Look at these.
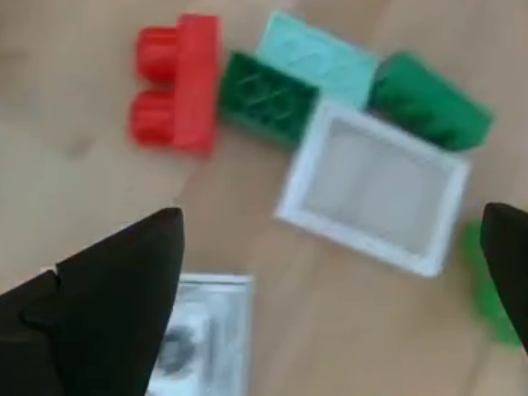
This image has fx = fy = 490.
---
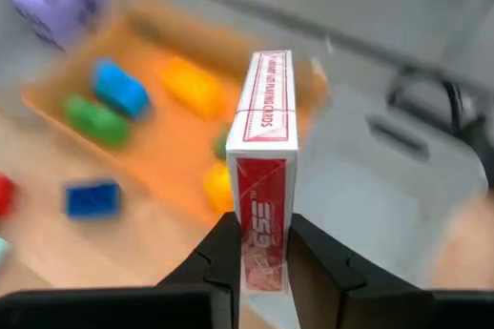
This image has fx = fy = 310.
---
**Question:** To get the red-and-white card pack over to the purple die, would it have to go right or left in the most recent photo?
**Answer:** Left.

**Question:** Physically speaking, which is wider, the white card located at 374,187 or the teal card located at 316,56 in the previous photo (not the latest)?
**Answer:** The white card.

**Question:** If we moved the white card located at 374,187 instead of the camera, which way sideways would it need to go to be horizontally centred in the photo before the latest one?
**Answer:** Left.

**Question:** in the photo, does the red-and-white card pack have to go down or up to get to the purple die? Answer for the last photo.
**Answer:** Up.

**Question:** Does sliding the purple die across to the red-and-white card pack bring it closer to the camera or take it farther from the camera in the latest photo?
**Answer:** Closer.

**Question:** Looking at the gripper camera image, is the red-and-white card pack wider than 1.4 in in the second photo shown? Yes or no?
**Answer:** No.

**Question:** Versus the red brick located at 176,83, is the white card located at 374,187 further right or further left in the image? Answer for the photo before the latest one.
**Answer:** Right.

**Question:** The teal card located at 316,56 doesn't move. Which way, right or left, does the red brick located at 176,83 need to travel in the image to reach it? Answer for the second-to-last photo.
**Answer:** Right.

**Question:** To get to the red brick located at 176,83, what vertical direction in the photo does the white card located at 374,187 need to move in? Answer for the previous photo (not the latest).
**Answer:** Up.

